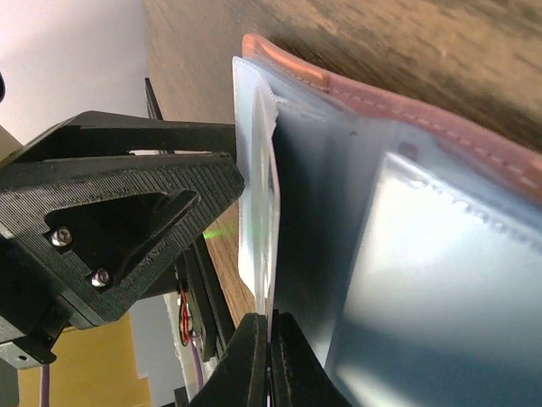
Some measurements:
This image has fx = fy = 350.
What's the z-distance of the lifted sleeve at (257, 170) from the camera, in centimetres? around 11.1 cm
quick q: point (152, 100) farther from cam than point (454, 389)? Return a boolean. true
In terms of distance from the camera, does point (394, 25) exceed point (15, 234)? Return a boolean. false
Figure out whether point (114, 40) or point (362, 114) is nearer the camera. point (362, 114)
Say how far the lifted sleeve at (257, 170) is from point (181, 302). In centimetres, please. around 26.9 cm
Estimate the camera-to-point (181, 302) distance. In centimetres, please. around 34.3 cm
